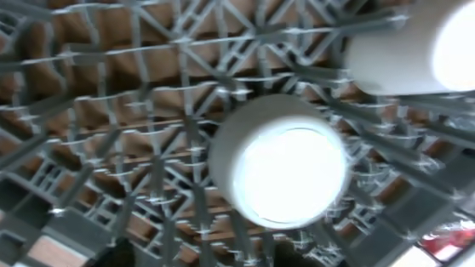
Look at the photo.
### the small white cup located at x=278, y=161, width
11.0cm

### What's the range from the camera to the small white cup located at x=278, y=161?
20.8cm

